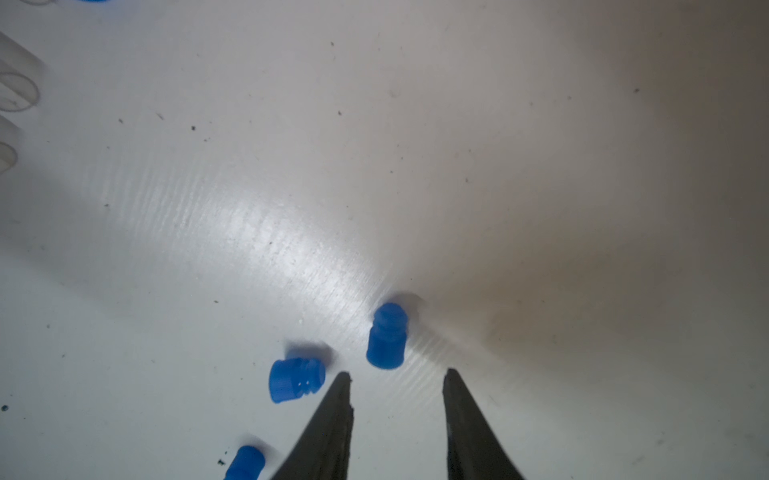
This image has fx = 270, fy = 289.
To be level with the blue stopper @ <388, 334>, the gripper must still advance 1.6 cm.
